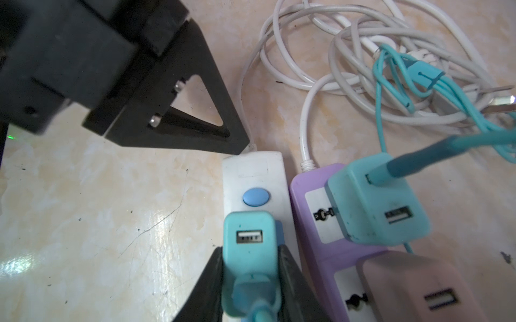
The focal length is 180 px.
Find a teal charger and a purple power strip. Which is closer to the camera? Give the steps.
Teal charger: at (248, 237), depth ≈ 8.5 cm
Purple power strip: at (301, 184), depth ≈ 13.7 cm
Comparison: 8.5 < 13.7
Closer to the camera: teal charger
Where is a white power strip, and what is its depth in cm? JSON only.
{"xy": [254, 172], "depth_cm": 14.2}
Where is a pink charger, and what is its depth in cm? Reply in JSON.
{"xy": [413, 290], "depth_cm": 7.4}
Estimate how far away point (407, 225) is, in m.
0.083
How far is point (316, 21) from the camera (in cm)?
23.7
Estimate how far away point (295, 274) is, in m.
0.072
